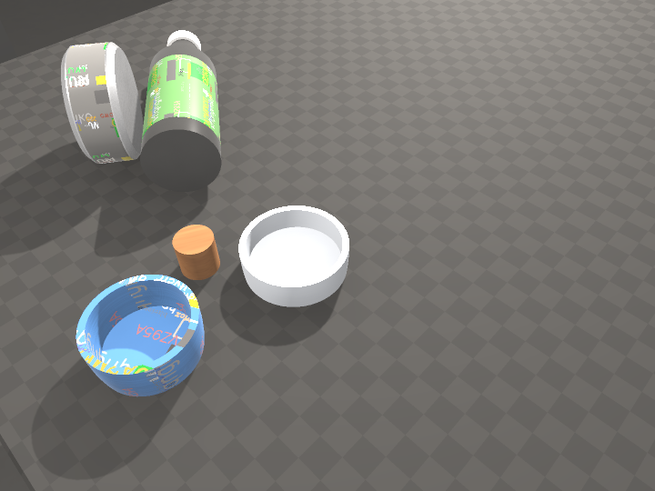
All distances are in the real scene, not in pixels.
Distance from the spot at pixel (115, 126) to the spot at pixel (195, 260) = 12 centimetres
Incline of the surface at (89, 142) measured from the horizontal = 86 degrees
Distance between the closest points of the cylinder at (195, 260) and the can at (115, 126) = 9 centimetres
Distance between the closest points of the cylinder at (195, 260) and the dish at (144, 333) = 2 centimetres
